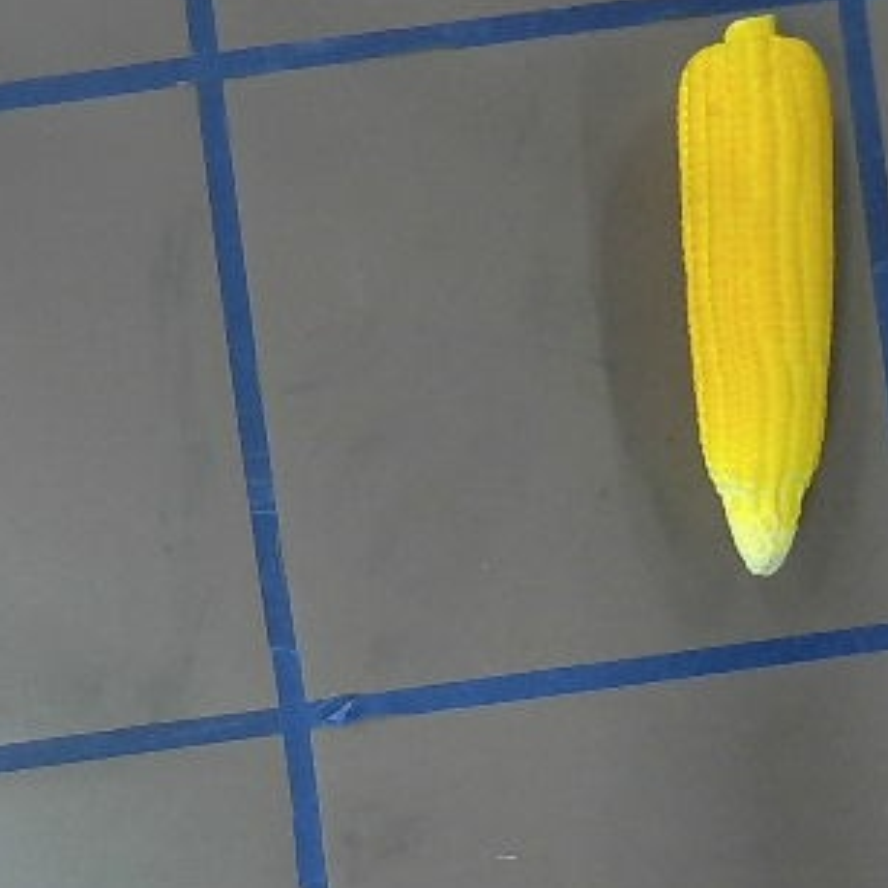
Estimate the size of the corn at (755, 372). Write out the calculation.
Physical size ≈ 18.8 cm
Endpoints: (755, 18), (755, 573)
Size in pixels = 573 - 18 = 555 px
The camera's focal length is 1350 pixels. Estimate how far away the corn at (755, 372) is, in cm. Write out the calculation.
Depth = focal length * physical size / size in pixels = 1350 * 18.8 / 555 = 45.7 cm
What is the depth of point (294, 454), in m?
0.490
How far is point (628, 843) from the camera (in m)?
0.496
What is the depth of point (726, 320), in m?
0.453
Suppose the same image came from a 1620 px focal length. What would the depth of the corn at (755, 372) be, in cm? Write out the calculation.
Depth = focal length * physical size / size in pixels = 1620 * 18.8 / 555 = 54.9 cm
